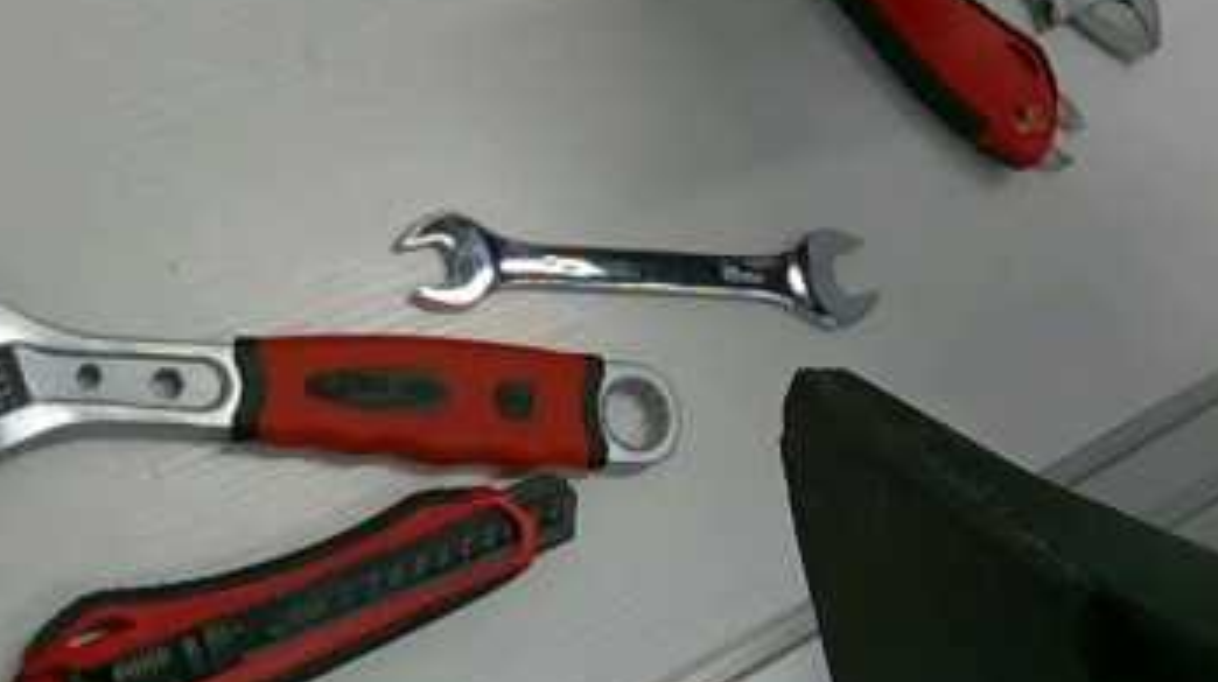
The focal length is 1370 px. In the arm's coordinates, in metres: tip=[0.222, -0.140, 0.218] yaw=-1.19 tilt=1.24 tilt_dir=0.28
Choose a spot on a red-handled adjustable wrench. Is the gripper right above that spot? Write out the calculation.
Red-handled adjustable wrench: at (215, 389)
Going straight down, the gripper lands at: (172, 581)
Offset right in the image ≈ 0.009 m
Offset up in the image ≈ 0.050 m
Image right, in the arm's axes = (cos(yaw), sin(yaw)) = (cos(-1.19), sin(-1.19)) = (0.372, -0.928)
Image up, in the arm's axes = (-sin(yaw), cos(yaw)) = (0.928, 0.372)
Move = offset right × image right + offset up × image up = 0.009 × (0.372, -0.928) + 0.050 × (0.928, 0.372) = (0.050, 0.010) m
New position = tip + move = (0.222, -0.140) + (0.050, 0.010) = (0.272, -0.130) m
Distance to move = √(0.050² + 0.010²) = 0.051 m
Lined up (within 0.02 m)? 0.051 ≥ 0.02, so no
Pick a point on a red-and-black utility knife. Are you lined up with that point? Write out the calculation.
Red-and-black utility knife: at (288, 613)
Going straight down, the gripper lands at: (172, 581)
Offset right in the image ≈ 0.029 m
Offset up in the image ≈ -0.007 m
Image right, in the arm's axes = (cos(yaw), sin(yaw)) = (cos(-1.19), sin(-1.19)) = (0.372, -0.928)
Image up, in the arm's axes = (-sin(yaw), cos(yaw)) = (0.928, 0.372)
Move = offset right × image right + offset up × image up = 0.029 × (0.372, -0.928) + (-0.007) × (0.928, 0.372) = (0.004, -0.030) m
New position = tip + move = (0.222, -0.140) + (0.004, -0.030) = (0.226, -0.170) m
Distance to move = √(0.004² + (-0.030)²) = 0.030 m
Lined up (within 0.02 m)? 0.030 ≥ 0.02, so no
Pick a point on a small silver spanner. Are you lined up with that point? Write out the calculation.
Small silver spanner: at (631, 260)
Going straight down, the gripper lands at: (172, 581)
Offset right in the image ≈ 0.134 m
Offset up in the image ≈ 0.099 m
Image right, in the arm's axes = (cos(yaw), sin(yaw)) = (cos(-1.19), sin(-1.19)) = (0.372, -0.928)
Image up, in the arm's axes = (-sin(yaw), cos(yaw)) = (0.928, 0.372)
Move = offset right × image right + offset up × image up = 0.134 × (0.372, -0.928) + 0.099 × (0.928, 0.372) = (0.142, -0.088) m
New position = tip + move = (0.222, -0.140) + (0.142, -0.088) = (0.364, -0.228) m
Distance to move = √(0.142² + (-0.088)²) = 0.167 m
Lined up (within 0.02 m)? 0.167 ≥ 0.02, so no
